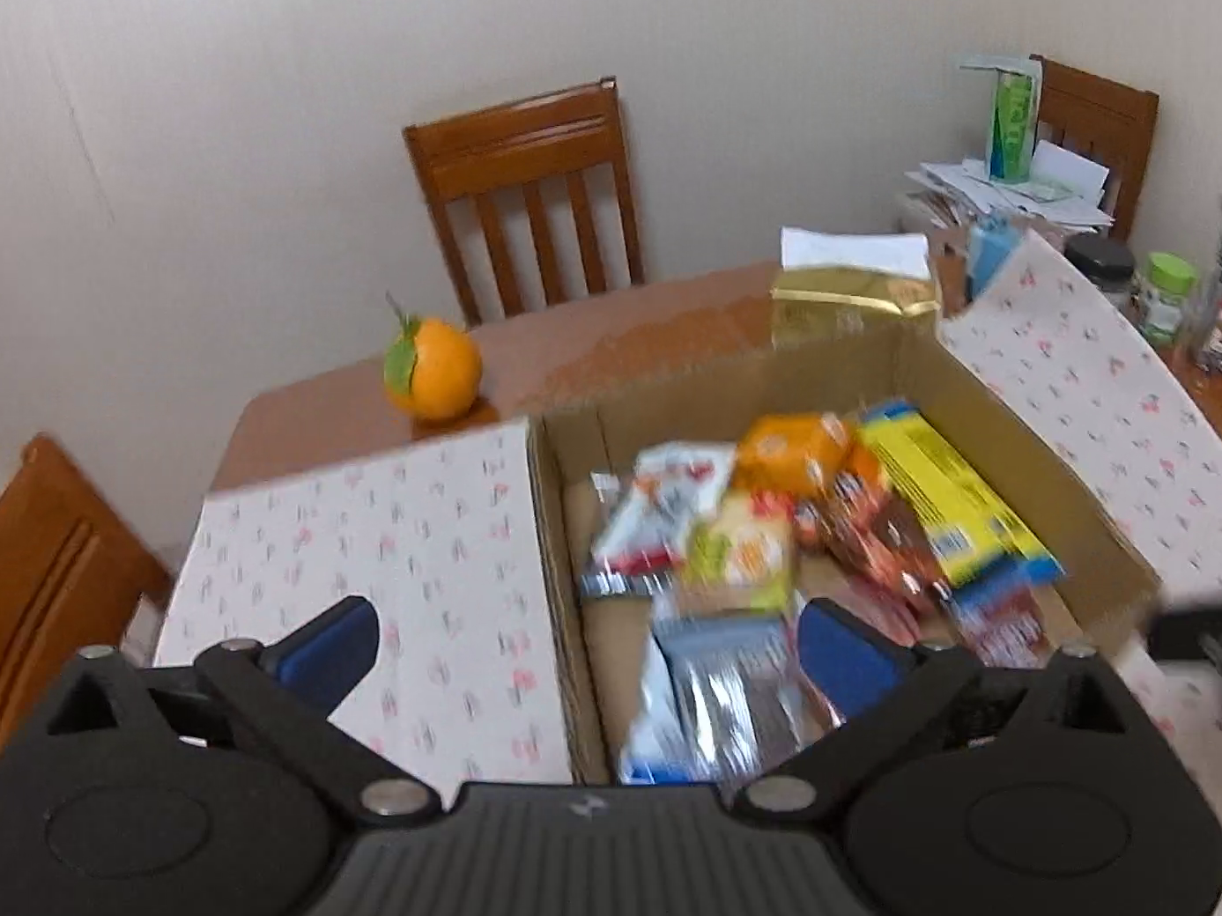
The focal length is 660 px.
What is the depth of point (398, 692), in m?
0.328
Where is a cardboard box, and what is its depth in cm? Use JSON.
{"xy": [1107, 589], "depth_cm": 22.8}
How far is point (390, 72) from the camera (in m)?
1.000
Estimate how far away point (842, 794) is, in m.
0.059
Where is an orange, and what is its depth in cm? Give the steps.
Position in the image: (431, 363)
Endpoints: (426, 420), (438, 318)
Apparent size = √((438 - 426)² + (420 - 318)²) = 103 px
Physical size ≈ 8.0 cm
Distance = focal length × physical size / apparent size = 660 × 8.0 / 103 = 51.3 cm
